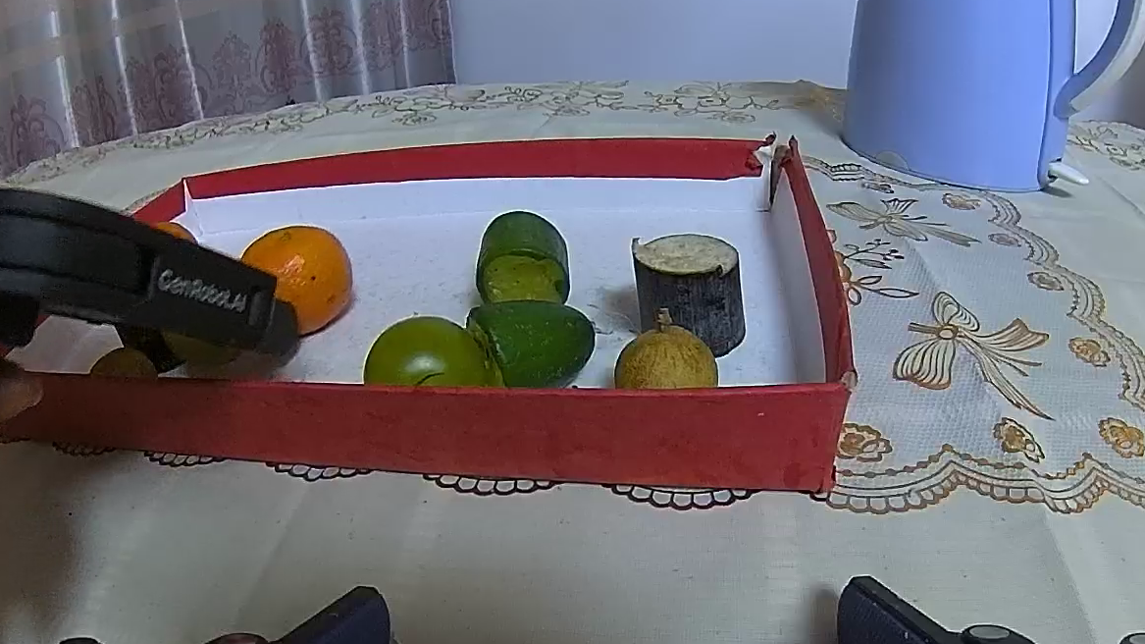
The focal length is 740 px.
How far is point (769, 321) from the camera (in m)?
0.251
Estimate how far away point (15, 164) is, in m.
0.710
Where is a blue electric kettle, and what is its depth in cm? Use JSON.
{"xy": [966, 86], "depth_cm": 36.1}
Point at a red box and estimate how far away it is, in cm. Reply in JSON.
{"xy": [732, 436], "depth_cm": 17.5}
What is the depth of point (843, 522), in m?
0.178
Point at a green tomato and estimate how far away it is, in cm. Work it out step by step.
Location: (427, 348)
Edge pixels: (370, 349), (484, 352)
Span in the image = √((484 − 370)² + (352 − 349)²) = 114 px
Real span ≈ 3.2 cm
Distance from the camera = focal length × real span ÷ span in the image = 740 × 3.2 ÷ 114 = 20.8 cm
